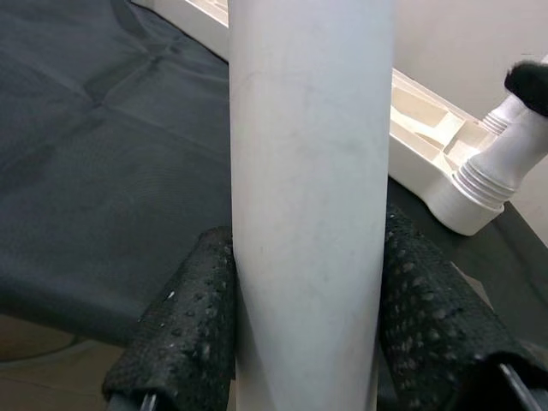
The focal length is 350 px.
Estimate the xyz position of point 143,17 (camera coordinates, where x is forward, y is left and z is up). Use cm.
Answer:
(47.6, 18.3, 25.7)

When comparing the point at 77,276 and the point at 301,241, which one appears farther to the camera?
the point at 77,276

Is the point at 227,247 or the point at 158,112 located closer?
the point at 227,247

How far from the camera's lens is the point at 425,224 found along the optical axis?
36.2 cm

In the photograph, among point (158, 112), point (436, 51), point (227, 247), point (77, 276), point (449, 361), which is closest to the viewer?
point (449, 361)

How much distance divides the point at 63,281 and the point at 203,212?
92 mm

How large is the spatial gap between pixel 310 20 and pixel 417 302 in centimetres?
5.5

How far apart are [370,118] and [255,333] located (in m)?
0.05

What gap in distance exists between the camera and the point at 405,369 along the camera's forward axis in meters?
0.06

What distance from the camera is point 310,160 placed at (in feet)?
0.22

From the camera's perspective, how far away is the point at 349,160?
6.7 centimetres

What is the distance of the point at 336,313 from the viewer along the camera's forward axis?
2.72 inches

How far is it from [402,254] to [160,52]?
42.2cm

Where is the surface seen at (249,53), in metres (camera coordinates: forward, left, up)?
(0.069, 0.005, 0.030)

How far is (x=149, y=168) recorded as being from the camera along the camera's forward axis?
0.25 m

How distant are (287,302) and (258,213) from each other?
0.02 m

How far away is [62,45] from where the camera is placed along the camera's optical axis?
1.080ft

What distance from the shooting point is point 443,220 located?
367 millimetres

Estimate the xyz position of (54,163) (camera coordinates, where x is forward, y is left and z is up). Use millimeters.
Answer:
(214, 137, 25)

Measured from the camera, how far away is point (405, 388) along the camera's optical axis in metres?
0.06

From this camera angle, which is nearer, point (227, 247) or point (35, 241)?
point (227, 247)

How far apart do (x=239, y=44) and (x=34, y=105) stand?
24.4 centimetres

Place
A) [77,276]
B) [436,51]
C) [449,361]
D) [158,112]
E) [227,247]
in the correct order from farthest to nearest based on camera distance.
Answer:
[436,51], [158,112], [77,276], [227,247], [449,361]
